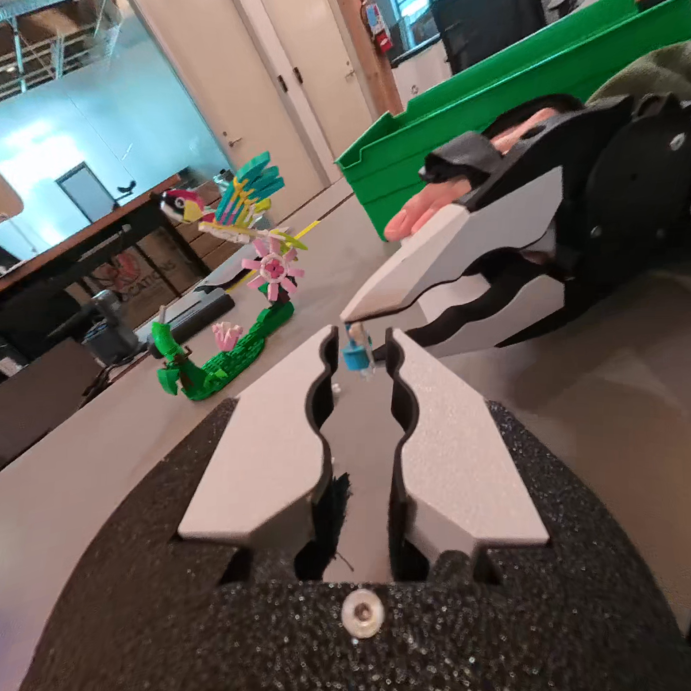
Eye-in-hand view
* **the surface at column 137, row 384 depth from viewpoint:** 46 centimetres
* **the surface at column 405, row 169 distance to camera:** 37 centimetres
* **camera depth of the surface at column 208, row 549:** 6 centimetres
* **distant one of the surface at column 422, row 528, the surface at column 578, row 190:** The surface at column 578, row 190
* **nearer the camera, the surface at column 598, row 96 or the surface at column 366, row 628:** The surface at column 366, row 628
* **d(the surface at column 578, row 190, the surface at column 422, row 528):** 15 centimetres
